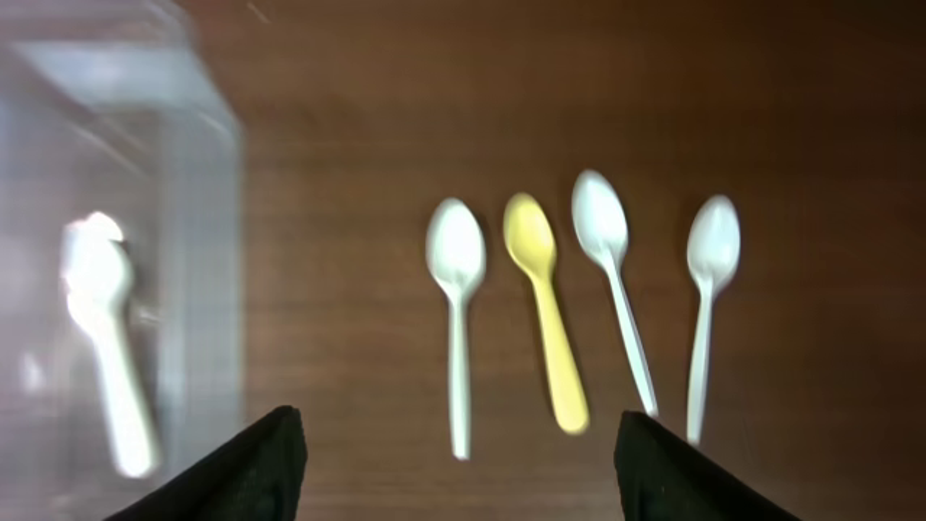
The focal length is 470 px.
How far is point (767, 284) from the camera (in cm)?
34.0
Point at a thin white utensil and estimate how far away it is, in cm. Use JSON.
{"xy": [94, 262], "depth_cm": 29.6}
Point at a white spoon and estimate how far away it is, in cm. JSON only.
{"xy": [599, 222], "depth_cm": 32.6}
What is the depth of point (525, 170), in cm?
34.5
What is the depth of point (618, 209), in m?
0.328
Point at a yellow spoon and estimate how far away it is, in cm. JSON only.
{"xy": [528, 233], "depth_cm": 32.2}
